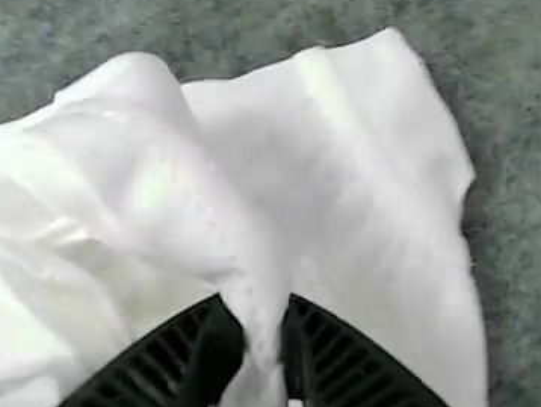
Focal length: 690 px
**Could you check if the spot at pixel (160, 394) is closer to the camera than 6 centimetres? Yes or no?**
No.

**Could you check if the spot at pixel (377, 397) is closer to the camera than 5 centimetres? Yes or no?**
No.

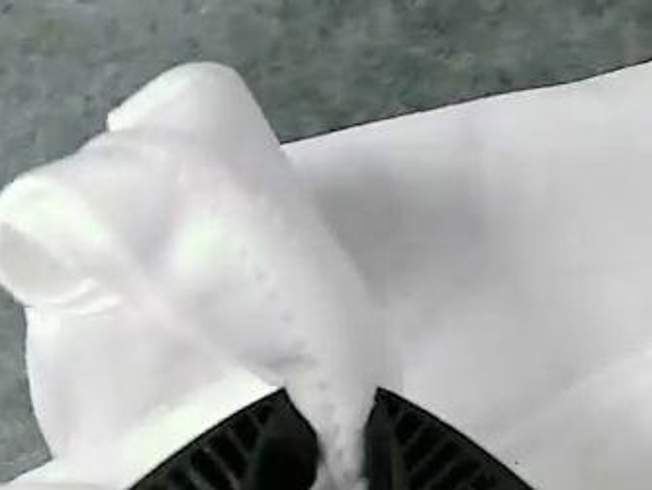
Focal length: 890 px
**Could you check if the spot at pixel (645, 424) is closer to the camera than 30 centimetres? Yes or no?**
Yes.

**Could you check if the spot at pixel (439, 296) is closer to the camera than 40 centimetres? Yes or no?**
Yes.

